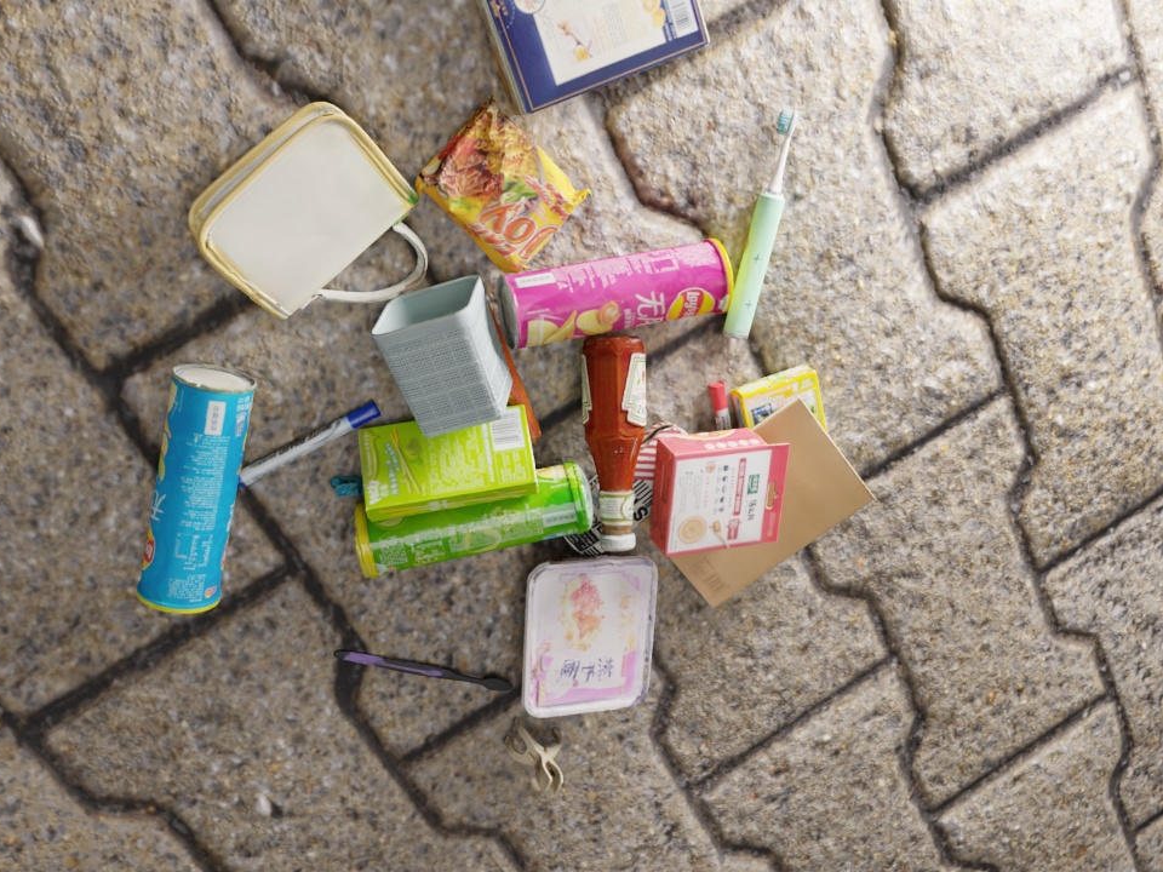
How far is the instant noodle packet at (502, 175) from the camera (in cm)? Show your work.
Edges: (447, 142), (550, 238)
Actual size across the line of sight: about 12.5 cm
Apparent size = sqrt((550 - 447)^2 + (238 - 142)^2) = 141 px
Focal length: about 1110 px
Distance from the camera = focal length * actual size / apparent size = 1110 * 12.5 / 141 = 98.4 cm
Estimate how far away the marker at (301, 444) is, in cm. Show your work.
Edges: (239, 479), (378, 407)
Actual size across the line of sight: about 14.3 cm
Apparent size = sqrt((378 - 239)^2 + (479 - 407)^2) = 157 px
Distance from the camera = focal length * actual size / apparent size = 1110 * 14.3 / 157 = 101.1 cm
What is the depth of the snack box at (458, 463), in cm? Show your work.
Edges: (361, 475), (533, 449)
Actual size across the line of sight: about 15.9 cm
Apparent size = sqrt((533 - 361)^2 + (475 - 449)^2) = 174 px
Distance from the camera = focal length * actual size / apparent size = 1110 * 15.9 / 174 = 101.4 cm
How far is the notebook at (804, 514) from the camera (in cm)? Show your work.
Edges: (676, 568), (838, 447)
Actual size across the line of sight: about 21.0 cm
Apparent size = sqrt((838 - 676)^2 + (568 - 447)^2) = 202 px
Distance from the camera = focal length * actual size / apparent size = 1110 * 21.0 / 202 = 115.4 cm
